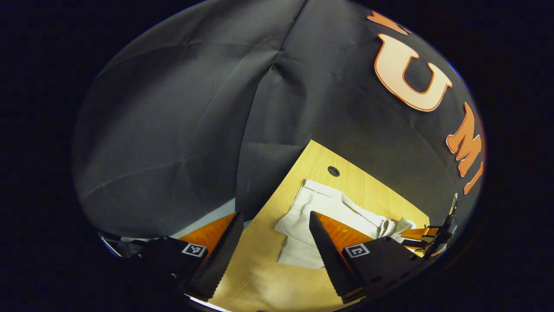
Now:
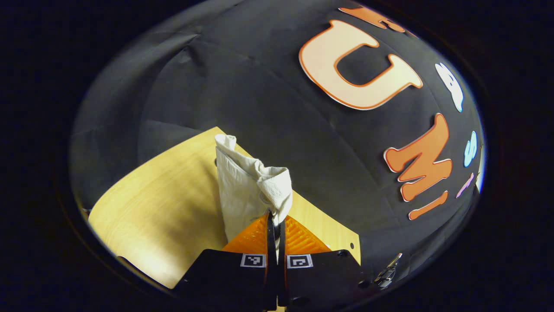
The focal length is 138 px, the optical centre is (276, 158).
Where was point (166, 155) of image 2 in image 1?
[297, 172]
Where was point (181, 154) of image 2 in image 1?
[309, 170]
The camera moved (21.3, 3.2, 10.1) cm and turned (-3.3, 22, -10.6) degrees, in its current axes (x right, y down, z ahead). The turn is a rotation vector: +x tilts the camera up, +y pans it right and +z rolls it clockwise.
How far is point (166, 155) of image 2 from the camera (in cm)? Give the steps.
Match in image 1: (297, 172)
Lens distortion: too large to triangulate
Depth by eye ≈ 30.3 cm
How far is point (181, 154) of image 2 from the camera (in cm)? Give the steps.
Match in image 1: (309, 170)
Lens distortion: too large to triangulate
Depth by eye ≈ 34.7 cm
